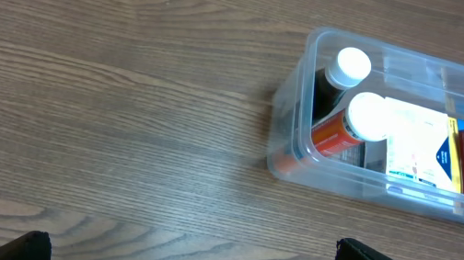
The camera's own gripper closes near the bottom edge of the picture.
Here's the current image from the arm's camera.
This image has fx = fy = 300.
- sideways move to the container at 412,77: 225 mm right
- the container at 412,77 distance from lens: 302 mm
